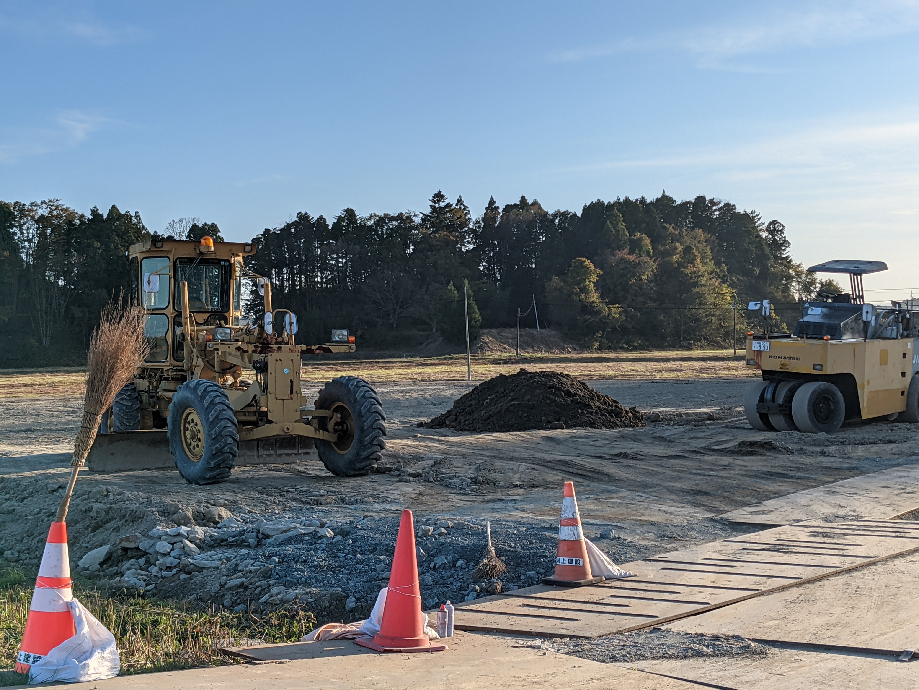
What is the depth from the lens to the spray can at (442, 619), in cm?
532.0
